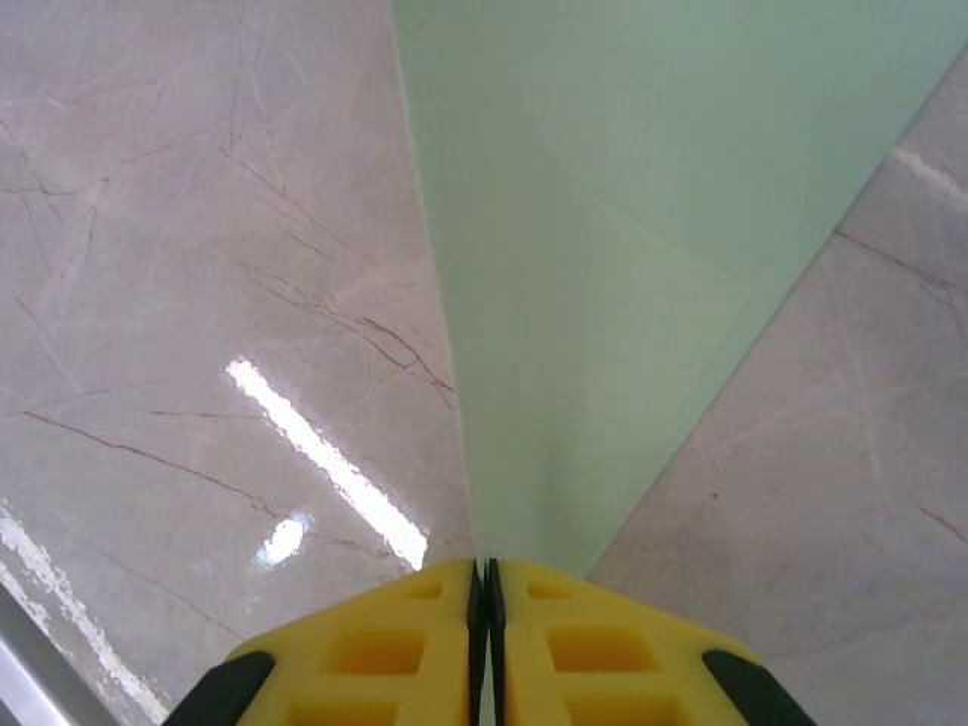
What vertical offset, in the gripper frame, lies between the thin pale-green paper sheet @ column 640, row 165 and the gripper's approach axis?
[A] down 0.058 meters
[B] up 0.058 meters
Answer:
B
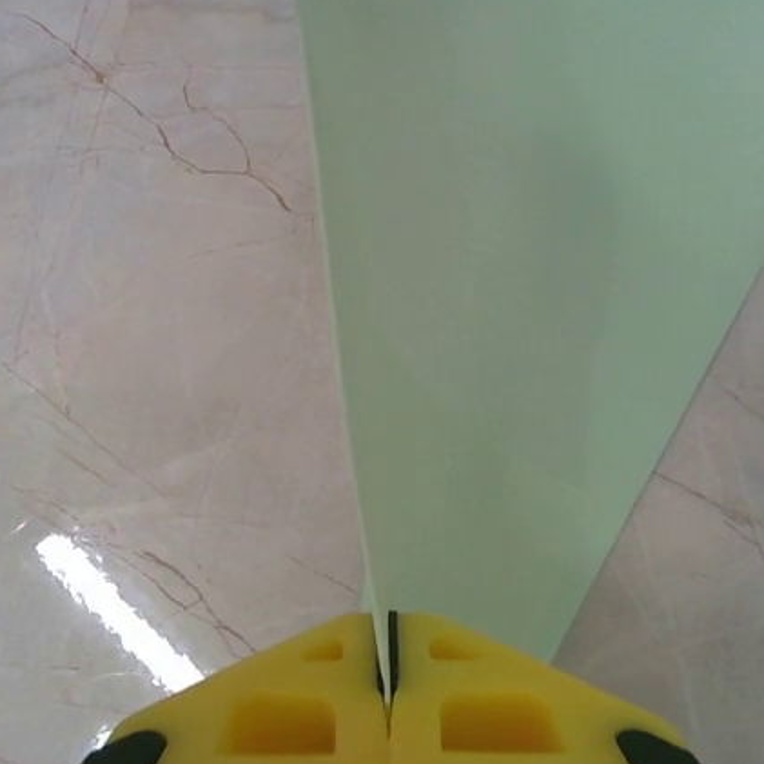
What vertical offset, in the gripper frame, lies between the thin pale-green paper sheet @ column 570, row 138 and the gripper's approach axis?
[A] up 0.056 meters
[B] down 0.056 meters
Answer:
A
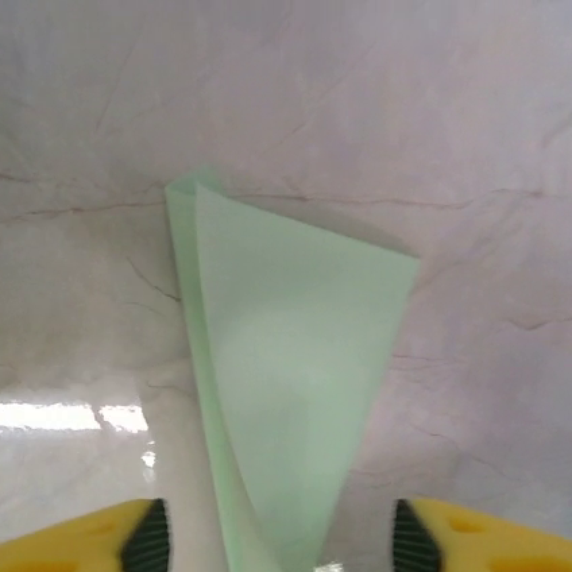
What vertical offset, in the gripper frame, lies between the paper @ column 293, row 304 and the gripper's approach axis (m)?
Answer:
Up 0.016 meters.
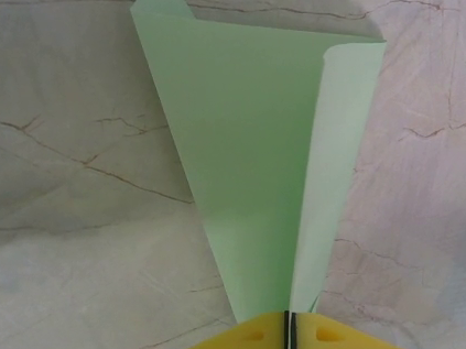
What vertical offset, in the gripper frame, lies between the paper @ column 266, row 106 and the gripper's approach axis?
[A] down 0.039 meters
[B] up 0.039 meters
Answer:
B
